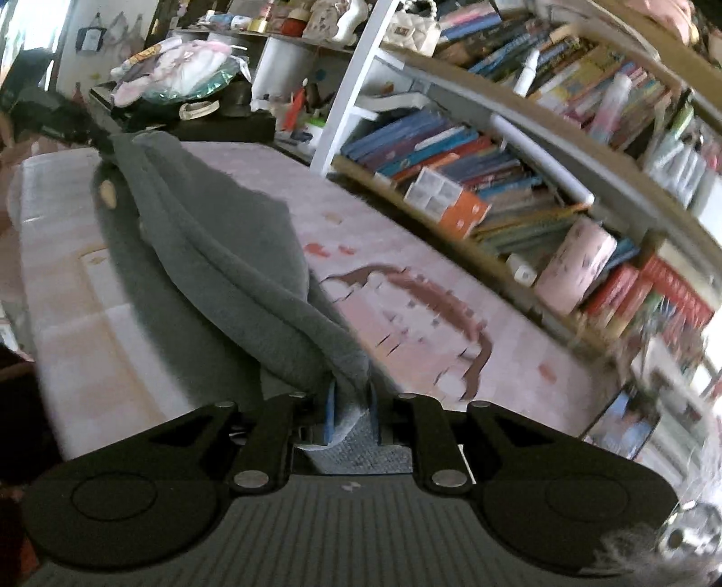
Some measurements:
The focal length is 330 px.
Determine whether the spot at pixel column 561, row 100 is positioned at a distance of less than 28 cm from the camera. Nope.
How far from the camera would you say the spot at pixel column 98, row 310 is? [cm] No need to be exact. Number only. 21
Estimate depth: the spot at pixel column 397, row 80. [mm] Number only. 714
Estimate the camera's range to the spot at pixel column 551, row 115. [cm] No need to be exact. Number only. 42
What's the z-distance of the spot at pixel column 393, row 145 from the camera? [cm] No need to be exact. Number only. 67
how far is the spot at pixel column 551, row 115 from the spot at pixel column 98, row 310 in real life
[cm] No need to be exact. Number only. 65
